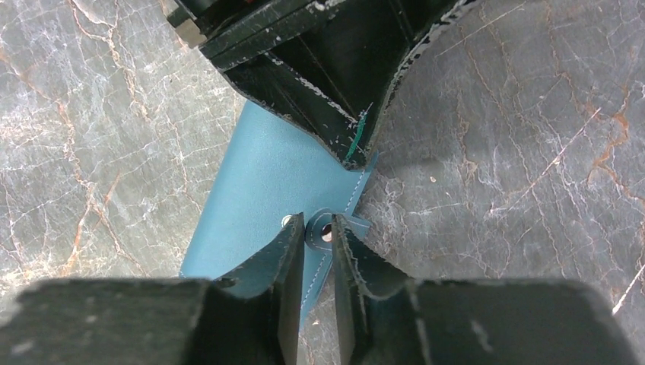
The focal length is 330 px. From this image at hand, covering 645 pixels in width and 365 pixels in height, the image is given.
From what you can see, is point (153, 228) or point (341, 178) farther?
point (153, 228)

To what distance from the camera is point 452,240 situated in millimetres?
189

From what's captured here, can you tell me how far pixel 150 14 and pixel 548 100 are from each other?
22.9 centimetres

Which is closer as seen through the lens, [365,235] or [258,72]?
[258,72]

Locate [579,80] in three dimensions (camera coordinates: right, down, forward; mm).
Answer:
(141, -56, 177)

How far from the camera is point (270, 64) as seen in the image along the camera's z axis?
0.377 feet

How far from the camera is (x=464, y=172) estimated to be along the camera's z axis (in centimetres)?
18.5

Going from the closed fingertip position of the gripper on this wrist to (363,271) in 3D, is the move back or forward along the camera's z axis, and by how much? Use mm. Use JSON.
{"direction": "back", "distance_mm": 68}

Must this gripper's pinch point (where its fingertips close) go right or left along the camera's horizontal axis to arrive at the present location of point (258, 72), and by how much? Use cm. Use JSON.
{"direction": "left", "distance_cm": 2.0}

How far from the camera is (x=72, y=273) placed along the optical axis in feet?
0.67

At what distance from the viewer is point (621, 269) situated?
18.4 centimetres

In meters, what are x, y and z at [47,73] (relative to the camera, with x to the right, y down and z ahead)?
(-0.163, -0.066, 0.195)

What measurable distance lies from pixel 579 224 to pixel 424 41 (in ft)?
0.55

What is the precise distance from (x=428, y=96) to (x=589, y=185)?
10.3cm

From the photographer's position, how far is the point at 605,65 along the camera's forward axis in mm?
176

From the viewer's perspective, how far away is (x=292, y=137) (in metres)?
0.16

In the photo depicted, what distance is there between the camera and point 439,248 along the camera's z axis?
0.622 ft

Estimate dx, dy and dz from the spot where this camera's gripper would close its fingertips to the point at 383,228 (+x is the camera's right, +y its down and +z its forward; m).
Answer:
(0.038, 0.009, 0.041)

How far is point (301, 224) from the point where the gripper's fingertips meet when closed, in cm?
2.4

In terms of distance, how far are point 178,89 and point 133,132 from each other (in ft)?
0.12

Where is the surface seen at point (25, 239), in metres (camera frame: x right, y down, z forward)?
(-0.185, 0.035, 0.204)

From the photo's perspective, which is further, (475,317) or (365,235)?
(365,235)

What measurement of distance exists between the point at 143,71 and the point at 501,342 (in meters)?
0.22

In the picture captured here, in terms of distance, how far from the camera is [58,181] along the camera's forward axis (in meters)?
0.20

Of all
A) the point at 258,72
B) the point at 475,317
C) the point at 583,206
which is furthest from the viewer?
the point at 583,206

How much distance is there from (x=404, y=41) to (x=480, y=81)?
11.2cm

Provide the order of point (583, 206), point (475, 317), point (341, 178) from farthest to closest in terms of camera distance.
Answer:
point (583, 206) → point (341, 178) → point (475, 317)
